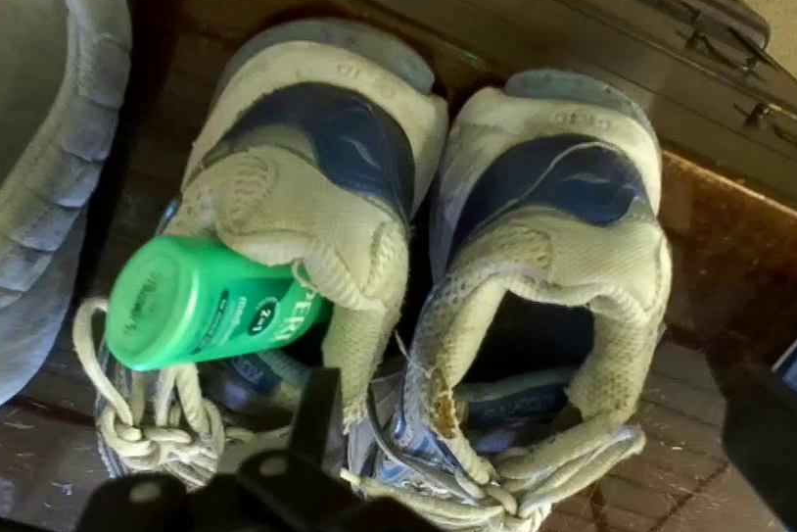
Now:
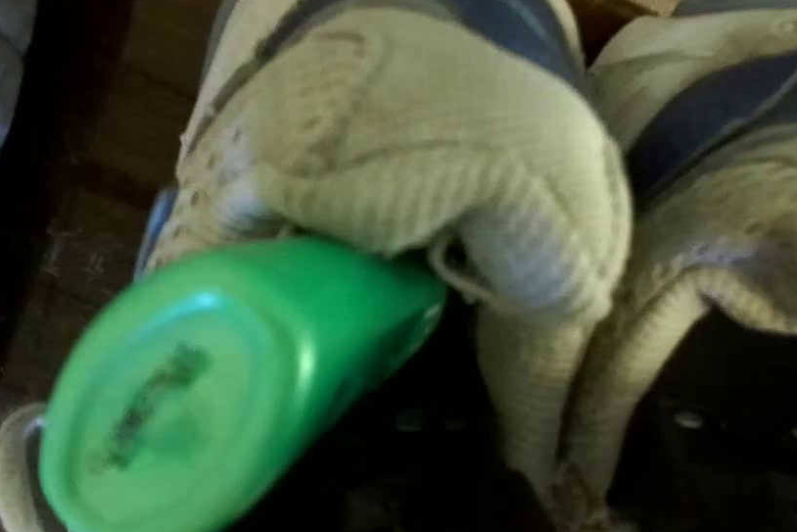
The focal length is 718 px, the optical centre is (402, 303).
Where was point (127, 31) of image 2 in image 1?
[179, 78]
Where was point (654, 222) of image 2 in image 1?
[474, 249]
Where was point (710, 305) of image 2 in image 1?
[504, 289]
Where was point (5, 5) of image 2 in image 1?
[113, 92]
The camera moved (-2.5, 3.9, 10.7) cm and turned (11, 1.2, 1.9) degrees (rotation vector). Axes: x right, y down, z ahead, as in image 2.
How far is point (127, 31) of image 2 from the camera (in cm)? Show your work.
In image 1: (179, 78)
Lens distortion: small
Corrected for the turn = (179, 78) rotated by (-11, -1.2, -1.9) degrees = (167, 229)
Parallax in y = 229 − 31 = 198 px
Pixels from centre = 229 − 303 = -74 px
Depth = (focal length × move down − pixels from centre × move ahead) ÷ parallax = (718 × 3.9 − (-74) × 10.7) ÷ 198 = (2800.2 − (-791.8)) ÷ 198 = 3592 ÷ 198 = 18.1 cm
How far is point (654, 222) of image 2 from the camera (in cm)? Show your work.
In image 1: (474, 249)
Lens distortion: small
Corrected for the turn = (474, 249) rotated by (-11, -1.2, -1.9) degrees = (460, 385)
Parallax in x = 460 − 654 = -194 px
Pixels from centre = 460 − 402 = 58 px
Depth = (focal length × move right − pixels from centre × move ahead) ÷ parallax = (718 × (-2.5) − 58 × 10.7) ÷ (-194) = (-1795 − 620.6) ÷ (-194) = -2415.6 ÷ (-194) = 12.5 cm
